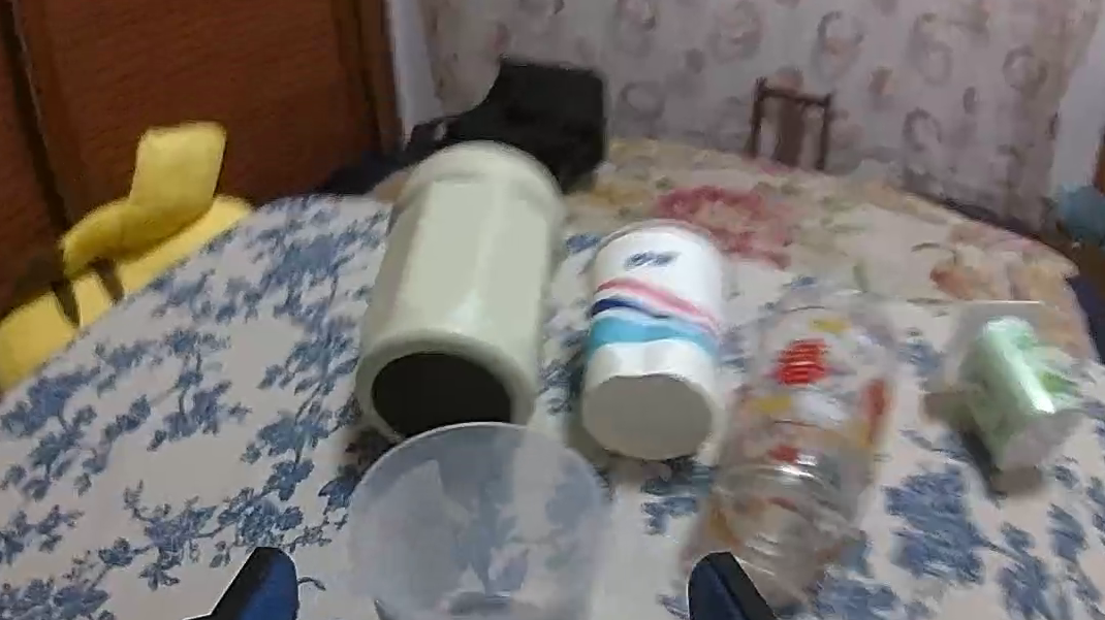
<question>In the camera image, which one lacks the other on its right side: the cup or the cream tumbler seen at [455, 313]?</question>
<answer>the cup</answer>
<question>Stretching a string straight from the camera to each, which of the cup or the yellow plush toy needs less string?</question>
<answer>the cup</answer>
<question>To move the yellow plush toy closer to the middle of the picture, which way would it have to go, left or right?</question>
<answer>right</answer>
<question>Would it be a mistake to describe the cup as being to the right of the yellow plush toy in this photo?</question>
<answer>no</answer>
<question>Suppose the wrist-camera picture is spun 180 degrees. Of the cream tumbler or the yellow plush toy, which ends up closer to the image's bottom?</question>
<answer>the yellow plush toy</answer>
